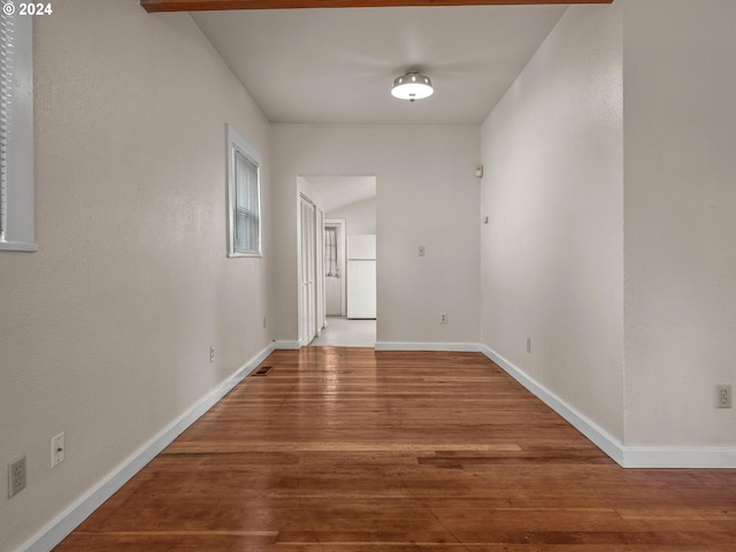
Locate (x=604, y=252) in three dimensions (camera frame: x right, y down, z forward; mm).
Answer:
(1248, -124, 2355)

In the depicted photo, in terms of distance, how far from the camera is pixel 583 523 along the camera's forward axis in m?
1.73

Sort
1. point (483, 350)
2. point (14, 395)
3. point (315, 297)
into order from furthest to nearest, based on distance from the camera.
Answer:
1. point (315, 297)
2. point (483, 350)
3. point (14, 395)

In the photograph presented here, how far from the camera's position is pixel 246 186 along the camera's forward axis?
413cm

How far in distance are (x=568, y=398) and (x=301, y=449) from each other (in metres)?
1.70

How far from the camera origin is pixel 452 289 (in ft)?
17.0

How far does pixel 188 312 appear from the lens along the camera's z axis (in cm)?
277

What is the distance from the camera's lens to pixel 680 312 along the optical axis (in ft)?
7.10

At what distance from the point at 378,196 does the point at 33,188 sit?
3.93 m

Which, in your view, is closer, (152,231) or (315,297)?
(152,231)

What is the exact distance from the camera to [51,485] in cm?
159

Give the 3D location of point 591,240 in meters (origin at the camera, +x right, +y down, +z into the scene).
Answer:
(1.25, -0.20, 2.50)

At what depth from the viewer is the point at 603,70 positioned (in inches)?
92.8

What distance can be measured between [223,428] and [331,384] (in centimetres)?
114

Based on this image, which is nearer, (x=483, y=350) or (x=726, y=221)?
(x=726, y=221)

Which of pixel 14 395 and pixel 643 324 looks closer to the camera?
pixel 14 395

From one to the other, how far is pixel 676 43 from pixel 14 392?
309 cm

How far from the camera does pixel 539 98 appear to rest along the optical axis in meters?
3.29

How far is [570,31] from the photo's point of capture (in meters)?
2.76

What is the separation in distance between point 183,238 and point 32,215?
1.22m

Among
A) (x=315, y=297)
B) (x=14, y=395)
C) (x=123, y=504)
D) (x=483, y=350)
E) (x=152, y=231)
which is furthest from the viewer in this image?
(x=315, y=297)

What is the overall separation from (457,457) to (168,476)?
1.42 meters

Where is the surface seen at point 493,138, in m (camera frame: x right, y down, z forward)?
(1.30, -1.42, 4.61)
